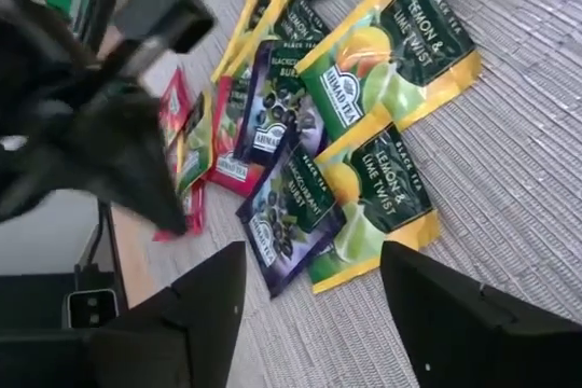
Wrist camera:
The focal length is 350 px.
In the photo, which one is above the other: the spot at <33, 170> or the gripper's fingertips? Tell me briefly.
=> The spot at <33, 170> appears above the gripper's fingertips in the photo.
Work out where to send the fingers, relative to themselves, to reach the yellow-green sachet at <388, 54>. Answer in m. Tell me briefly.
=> The move is 0.036 m to the right, 0.060 m up and 0.074 m forward.
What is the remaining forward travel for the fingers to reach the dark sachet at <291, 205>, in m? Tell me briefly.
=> 0.079 m more.
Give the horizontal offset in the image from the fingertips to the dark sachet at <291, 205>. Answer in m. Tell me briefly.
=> Close to 0.008 m to the left.
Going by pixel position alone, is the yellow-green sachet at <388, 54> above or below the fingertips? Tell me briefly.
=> In the camera image, the yellow-green sachet at <388, 54> is above the fingertips.
